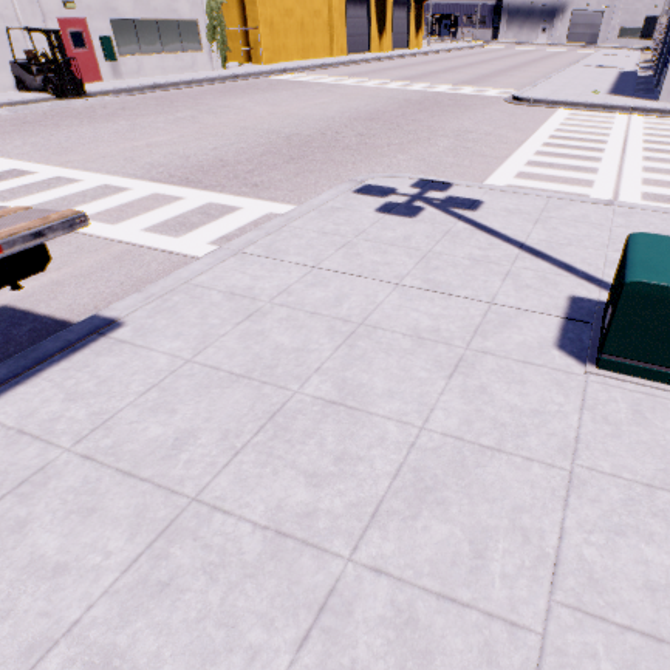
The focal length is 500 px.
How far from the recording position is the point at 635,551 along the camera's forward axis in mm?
2956

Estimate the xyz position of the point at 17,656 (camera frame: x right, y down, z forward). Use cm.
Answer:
(-171, 176, 275)

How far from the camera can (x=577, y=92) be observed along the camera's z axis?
82.7ft

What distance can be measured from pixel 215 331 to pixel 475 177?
8.93 m

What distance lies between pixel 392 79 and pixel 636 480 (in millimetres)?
32693

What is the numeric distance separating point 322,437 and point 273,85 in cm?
2771

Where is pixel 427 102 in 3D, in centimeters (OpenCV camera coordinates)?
(434, -1035, 2322)

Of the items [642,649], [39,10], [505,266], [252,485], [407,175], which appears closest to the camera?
[642,649]

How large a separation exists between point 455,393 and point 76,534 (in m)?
3.17

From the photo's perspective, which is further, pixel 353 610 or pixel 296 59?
pixel 296 59

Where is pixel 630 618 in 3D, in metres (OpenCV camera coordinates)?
(1.75, 1.67, 2.59)

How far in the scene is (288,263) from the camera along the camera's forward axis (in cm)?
726

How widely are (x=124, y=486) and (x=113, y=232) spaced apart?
255 inches

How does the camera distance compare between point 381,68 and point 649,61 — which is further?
point 649,61

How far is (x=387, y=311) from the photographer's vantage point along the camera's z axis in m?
5.96

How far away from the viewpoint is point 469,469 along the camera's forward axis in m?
3.70

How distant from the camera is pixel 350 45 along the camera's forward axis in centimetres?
4635

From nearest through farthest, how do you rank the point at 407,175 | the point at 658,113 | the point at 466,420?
the point at 466,420, the point at 407,175, the point at 658,113

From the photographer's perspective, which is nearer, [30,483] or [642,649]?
[642,649]

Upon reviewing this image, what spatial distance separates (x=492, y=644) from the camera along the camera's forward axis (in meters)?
2.55

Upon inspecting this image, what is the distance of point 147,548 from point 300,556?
1010 millimetres

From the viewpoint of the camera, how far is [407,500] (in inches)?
137

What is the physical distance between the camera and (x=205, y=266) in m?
7.17
